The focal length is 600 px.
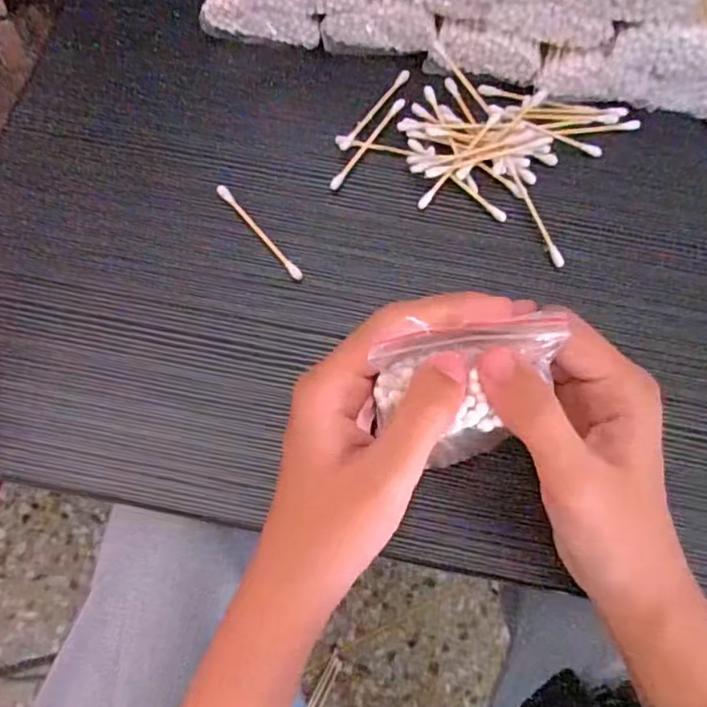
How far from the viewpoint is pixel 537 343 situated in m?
0.22

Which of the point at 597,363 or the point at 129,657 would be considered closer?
the point at 597,363

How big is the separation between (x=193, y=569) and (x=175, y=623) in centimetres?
2.4

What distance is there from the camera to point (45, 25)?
0.47m

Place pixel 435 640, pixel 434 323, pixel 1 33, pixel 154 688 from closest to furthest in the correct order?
pixel 434 323 → pixel 154 688 → pixel 1 33 → pixel 435 640

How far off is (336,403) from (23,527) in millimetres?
692

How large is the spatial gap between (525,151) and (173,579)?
0.28m

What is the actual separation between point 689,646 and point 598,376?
4.02 inches

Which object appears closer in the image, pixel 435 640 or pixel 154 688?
pixel 154 688

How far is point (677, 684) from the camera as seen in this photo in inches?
8.46

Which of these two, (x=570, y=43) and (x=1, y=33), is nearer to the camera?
(x=570, y=43)

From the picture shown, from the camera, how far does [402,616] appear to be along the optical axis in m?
0.71

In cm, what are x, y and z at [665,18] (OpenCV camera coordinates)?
(15.8, -16.9, 30.2)

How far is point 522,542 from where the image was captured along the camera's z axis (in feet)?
0.86

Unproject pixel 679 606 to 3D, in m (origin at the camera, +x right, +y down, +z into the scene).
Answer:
(0.120, 0.093, 0.220)

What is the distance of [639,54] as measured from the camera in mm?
318

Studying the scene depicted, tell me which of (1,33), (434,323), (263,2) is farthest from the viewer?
(1,33)

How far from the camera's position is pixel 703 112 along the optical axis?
13.61 inches

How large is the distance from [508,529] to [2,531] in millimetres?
702

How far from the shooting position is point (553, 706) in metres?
0.26

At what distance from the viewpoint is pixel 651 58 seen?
319 millimetres

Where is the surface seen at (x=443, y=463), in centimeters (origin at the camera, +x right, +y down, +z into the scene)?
(4.1, 5.0, 27.2)

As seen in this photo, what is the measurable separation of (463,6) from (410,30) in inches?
1.22
